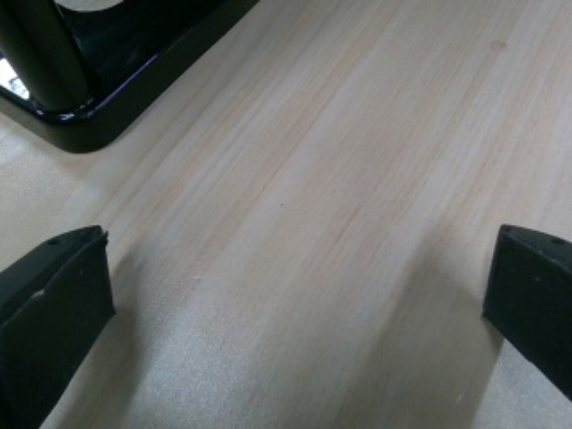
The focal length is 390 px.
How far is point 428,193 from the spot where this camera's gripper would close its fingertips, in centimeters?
4.2

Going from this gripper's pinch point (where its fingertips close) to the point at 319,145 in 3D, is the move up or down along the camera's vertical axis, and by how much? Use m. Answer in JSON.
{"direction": "up", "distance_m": 0.029}

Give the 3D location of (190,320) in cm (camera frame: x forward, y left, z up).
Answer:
(9.4, 2.4, -2.6)

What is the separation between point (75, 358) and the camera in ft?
0.232

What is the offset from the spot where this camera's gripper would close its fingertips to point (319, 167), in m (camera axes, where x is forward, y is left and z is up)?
(0.003, -0.008, 0.022)

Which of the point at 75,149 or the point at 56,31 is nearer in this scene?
the point at 56,31

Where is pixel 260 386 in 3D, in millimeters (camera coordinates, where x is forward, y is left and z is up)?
(89, 6, -40)

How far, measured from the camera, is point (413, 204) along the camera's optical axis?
0.372ft

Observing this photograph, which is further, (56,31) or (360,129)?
(360,129)

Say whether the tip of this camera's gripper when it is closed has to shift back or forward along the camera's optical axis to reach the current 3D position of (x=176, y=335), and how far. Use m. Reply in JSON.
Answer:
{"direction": "back", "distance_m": 0.022}

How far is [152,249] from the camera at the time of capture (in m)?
0.101

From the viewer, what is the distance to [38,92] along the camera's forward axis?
100 mm

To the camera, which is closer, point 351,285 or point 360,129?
point 351,285

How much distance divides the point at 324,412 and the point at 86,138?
9.7cm

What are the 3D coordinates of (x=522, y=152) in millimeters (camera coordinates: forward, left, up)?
(124, -73, 19)

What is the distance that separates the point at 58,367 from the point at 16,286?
1.7cm

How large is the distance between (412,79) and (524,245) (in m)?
0.078

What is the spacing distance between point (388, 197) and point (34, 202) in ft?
0.331

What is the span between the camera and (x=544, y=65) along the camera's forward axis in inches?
5.62

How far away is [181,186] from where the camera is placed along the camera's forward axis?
11.1 cm

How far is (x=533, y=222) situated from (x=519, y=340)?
4.6 cm

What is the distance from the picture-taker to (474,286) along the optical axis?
103 millimetres

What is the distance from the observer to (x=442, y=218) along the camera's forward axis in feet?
0.367

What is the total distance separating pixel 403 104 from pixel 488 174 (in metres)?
0.034

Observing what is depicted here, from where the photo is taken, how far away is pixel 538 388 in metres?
0.093
